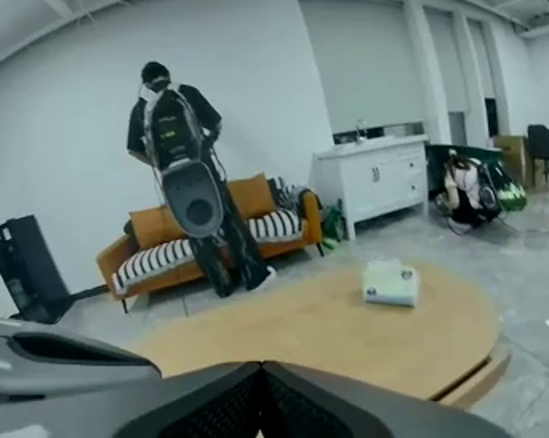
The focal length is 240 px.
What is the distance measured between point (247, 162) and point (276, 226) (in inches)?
30.21

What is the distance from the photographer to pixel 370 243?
6.220 feet

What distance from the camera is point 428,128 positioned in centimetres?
266.6

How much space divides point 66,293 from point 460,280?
310.3cm

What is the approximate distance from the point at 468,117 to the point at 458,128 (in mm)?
238

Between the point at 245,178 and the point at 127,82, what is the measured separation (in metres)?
1.370

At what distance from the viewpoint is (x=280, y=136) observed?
2.186m

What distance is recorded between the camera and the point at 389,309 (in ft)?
1.692

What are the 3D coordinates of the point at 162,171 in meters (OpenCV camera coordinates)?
(-0.624, -0.274, 1.278)

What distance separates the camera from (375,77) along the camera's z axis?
2.369 m

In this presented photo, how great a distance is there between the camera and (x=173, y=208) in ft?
4.331

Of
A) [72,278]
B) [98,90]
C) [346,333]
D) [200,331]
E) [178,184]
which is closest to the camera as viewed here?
[346,333]

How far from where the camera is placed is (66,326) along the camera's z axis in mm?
1584

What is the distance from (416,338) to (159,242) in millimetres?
1926

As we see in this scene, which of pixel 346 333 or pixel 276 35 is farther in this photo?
pixel 276 35

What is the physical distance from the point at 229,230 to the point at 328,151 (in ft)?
3.543

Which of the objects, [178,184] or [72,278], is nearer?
[178,184]

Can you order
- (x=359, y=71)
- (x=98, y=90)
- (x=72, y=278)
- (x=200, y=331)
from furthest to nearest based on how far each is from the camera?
(x=359, y=71), (x=72, y=278), (x=98, y=90), (x=200, y=331)

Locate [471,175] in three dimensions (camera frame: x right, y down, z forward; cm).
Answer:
(144.1, -35.3, 151.3)

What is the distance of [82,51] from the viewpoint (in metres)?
1.612

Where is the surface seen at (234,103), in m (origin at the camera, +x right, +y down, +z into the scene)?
(-0.344, -1.029, 2.039)

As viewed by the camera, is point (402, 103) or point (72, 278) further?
point (402, 103)

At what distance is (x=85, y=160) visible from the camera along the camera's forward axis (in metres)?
1.823
